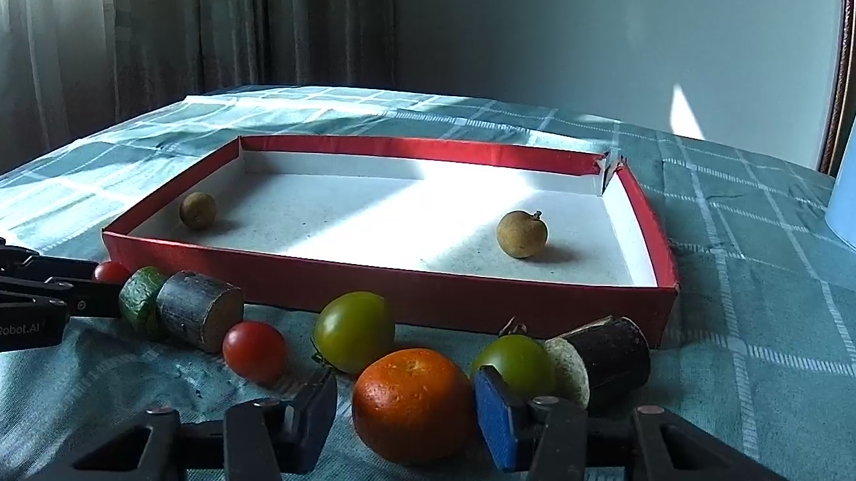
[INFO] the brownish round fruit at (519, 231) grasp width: 1.2 in
